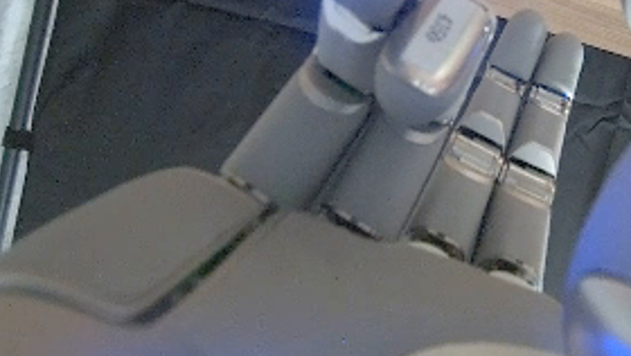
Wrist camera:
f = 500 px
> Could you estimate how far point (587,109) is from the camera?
Approximately 0.601m
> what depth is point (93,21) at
Approximately 0.763m
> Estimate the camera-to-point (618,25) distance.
Approximately 0.470m
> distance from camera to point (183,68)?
Approximately 0.743m
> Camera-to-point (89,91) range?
Approximately 0.778m
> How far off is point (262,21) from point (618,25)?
Approximately 0.458m
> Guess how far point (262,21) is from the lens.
Approximately 0.705m
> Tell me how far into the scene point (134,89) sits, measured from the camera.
Approximately 0.763m
